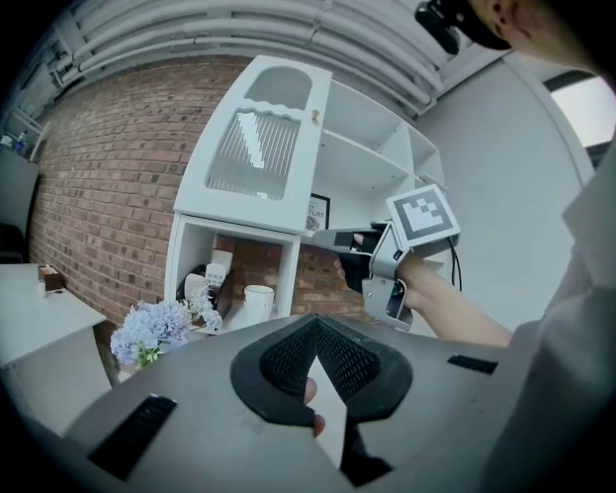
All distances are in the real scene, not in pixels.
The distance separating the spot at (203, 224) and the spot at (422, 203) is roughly 39 centimetres.
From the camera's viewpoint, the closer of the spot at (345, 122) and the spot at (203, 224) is the spot at (203, 224).
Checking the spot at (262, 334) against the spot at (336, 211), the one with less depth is the spot at (262, 334).
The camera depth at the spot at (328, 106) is 51 centimetres.
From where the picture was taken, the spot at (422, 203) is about 13 centimetres away.
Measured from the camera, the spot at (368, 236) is 18 centimetres away.
